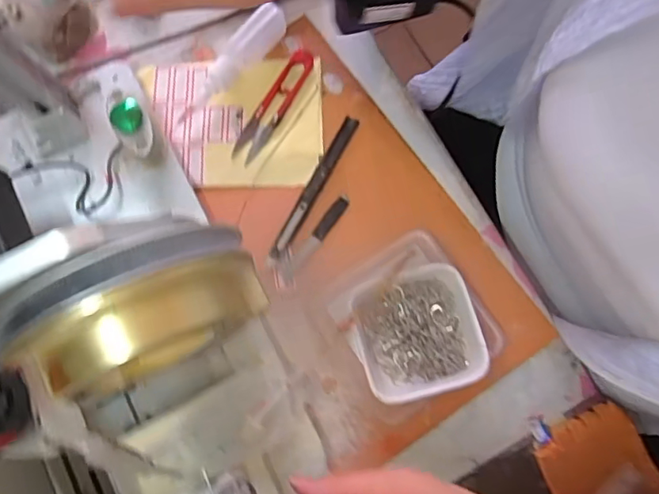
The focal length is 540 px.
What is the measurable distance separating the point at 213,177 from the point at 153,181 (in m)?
0.04

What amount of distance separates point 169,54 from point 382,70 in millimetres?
178

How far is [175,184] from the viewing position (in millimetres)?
407

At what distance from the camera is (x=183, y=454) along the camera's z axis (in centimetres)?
35.8

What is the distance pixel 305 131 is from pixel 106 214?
0.16 metres

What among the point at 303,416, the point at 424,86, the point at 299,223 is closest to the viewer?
the point at 303,416

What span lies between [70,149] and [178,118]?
8.5 cm

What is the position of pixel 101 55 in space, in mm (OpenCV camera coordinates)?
(-194, -164, 453)

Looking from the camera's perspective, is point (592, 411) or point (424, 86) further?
point (424, 86)

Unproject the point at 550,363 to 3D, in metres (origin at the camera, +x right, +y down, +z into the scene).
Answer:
(0.158, 0.084, 0.395)

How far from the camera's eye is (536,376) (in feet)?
1.29

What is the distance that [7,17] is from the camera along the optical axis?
29.5 cm

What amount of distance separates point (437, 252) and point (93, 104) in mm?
291

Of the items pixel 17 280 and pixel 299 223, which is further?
pixel 299 223

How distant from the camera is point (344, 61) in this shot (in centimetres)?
44.2

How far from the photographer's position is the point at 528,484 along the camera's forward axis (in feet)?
1.26

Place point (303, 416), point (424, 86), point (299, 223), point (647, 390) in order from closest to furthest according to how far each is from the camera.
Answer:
point (647, 390), point (303, 416), point (299, 223), point (424, 86)

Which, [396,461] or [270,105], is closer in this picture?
[396,461]

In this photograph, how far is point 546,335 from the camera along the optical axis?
0.40m

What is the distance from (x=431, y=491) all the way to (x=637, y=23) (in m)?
0.23

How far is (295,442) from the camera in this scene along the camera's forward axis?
36.3 cm

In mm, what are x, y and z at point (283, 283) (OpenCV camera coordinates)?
(-34, 27, 402)

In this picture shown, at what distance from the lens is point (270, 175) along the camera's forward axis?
0.42 m
